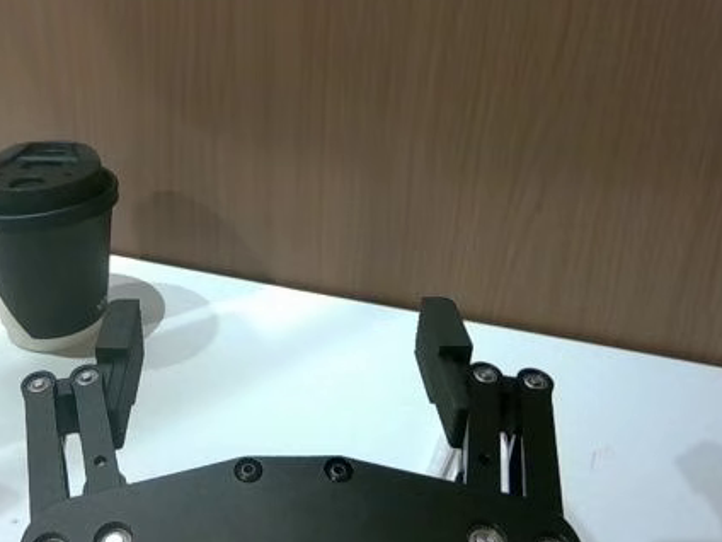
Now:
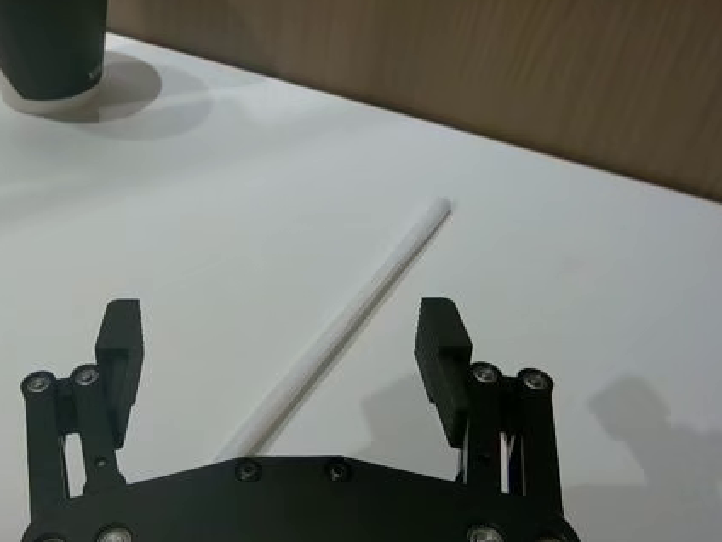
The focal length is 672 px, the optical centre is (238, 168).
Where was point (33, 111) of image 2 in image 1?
[43, 349]
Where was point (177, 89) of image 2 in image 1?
[180, 307]
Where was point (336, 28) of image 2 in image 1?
[326, 233]
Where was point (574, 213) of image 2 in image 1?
[585, 396]
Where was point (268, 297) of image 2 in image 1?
hidden
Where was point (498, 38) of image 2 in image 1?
[479, 232]
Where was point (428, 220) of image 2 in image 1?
hidden
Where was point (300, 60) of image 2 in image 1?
[294, 265]
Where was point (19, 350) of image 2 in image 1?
out of view
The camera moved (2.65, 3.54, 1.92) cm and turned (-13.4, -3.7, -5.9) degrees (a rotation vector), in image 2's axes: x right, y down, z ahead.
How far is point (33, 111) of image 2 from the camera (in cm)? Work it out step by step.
In image 1: (43, 349)
Lens distortion: small
Corrected for the turn = (43, 349) rotated by (13.4, 3.7, 5.9) degrees = (86, 169)
Disparity in y = 169 − 111 = 58 px
Pixels from centre = 169 − 168 = 1 px
Depth = (focal length × move down − pixels from centre × move ahead) ÷ disparity = (672 × 3.54 − 1 × 1.92) ÷ 58 = (2378.88 − 1.92) ÷ 58 = 2376.96 ÷ 58 = 41.0 cm
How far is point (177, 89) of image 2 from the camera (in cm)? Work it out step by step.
In image 1: (180, 307)
Lens distortion: small
Corrected for the turn = (180, 307) rotated by (13.4, 3.7, 5.9) degrees = (219, 144)
Disparity in y = 144 − 89 = 55 px
Pixels from centre = 144 − 168 = -24 px
Depth = (focal length × move down − pixels from centre × move ahead) ÷ disparity = (672 × 3.54 − (-24) × 1.92) ÷ 55 = (2378.88 − (-46.08)) ÷ 55 = 2424.96 ÷ 55 = 44.1 cm
